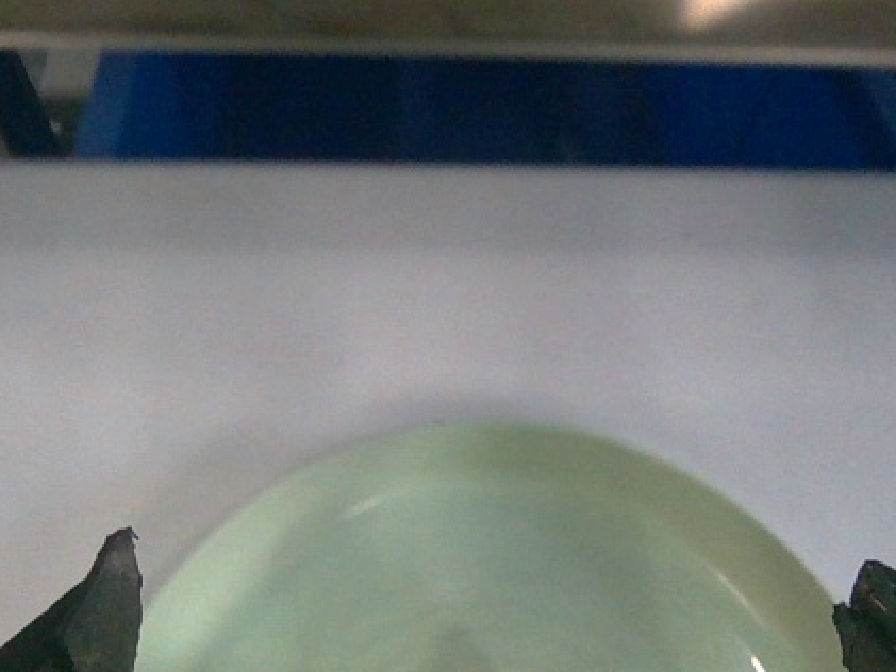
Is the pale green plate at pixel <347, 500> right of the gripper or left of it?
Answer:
left
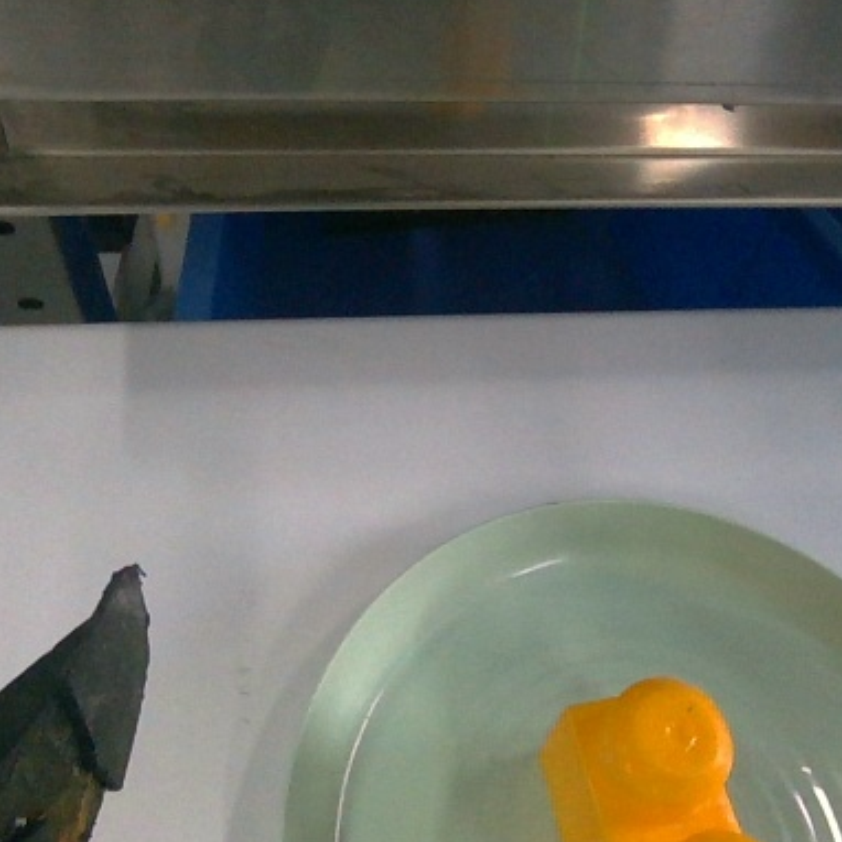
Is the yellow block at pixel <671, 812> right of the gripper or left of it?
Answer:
right
